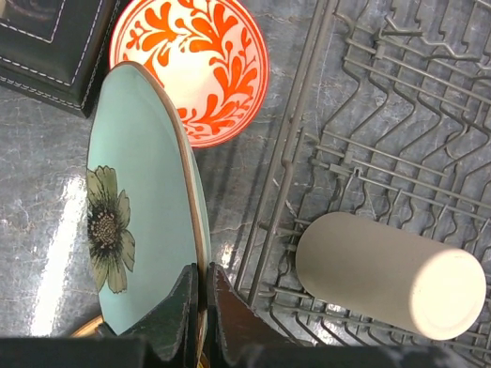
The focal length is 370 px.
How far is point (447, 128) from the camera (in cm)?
37.9
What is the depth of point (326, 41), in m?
0.339
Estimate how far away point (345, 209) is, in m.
0.364
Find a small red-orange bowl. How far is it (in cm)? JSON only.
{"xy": [204, 49], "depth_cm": 29.8}
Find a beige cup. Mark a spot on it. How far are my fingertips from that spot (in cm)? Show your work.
Where the fingertips would meet: at (204, 272), depth ≈ 14.9 cm
Beige cup: at (416, 283), depth ≈ 22.6 cm
Ahead = object depth - fingertip depth = 22.6 - 14.9 = 7.7 cm
Right of the fingertips ≈ 13.0 cm
Down from the fingertips ≈ 1.7 cm
Total distance = √(ahead² + right² + down²) = √(7.7² + 13.0² + 1.7²) = 15.2 cm
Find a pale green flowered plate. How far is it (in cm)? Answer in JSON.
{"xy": [147, 213], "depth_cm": 17.7}
